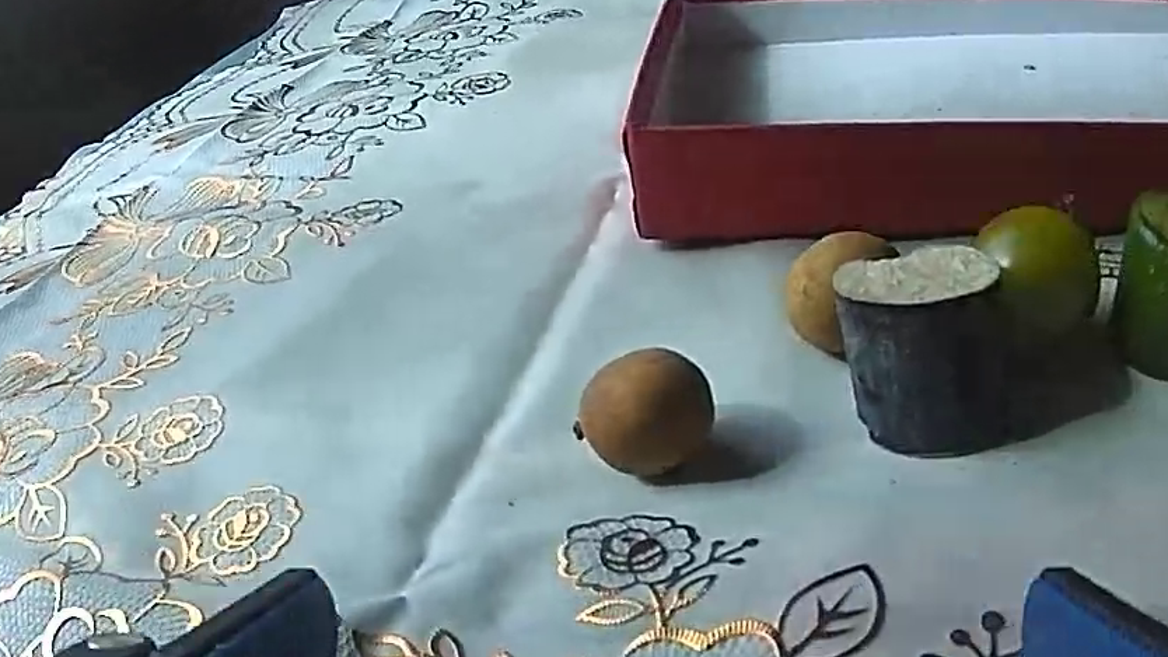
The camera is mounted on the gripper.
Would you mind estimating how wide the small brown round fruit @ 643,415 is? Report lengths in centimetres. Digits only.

2.5

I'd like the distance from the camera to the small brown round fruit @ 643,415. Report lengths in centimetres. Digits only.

20.0

